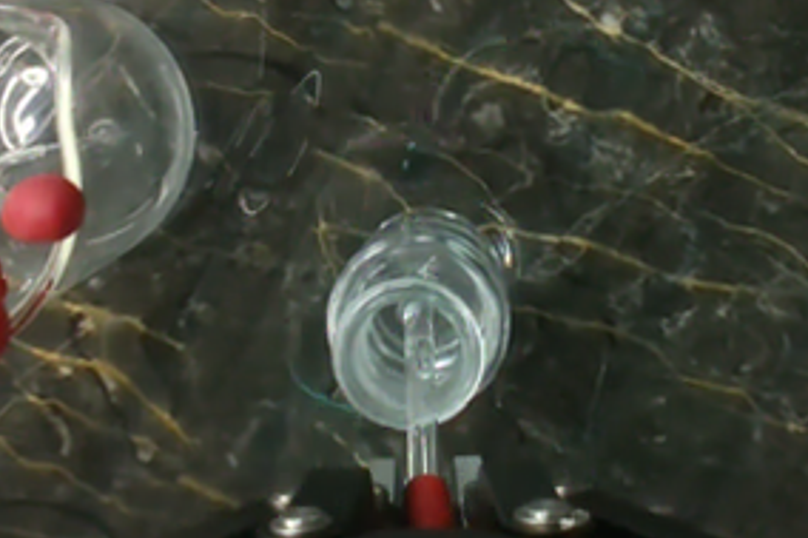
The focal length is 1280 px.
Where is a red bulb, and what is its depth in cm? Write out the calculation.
Pixel: (44, 209)
Edges: (4, 207), (83, 207)
Apparent size = 83 - 4 = 79 px
True size ~ 1.5 cm
Depth = focal length * true size / apparent size = 1280 * 1.5 / 79 = 24.3 cm
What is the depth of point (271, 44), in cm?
36.7
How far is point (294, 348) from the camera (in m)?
0.376
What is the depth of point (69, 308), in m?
0.380
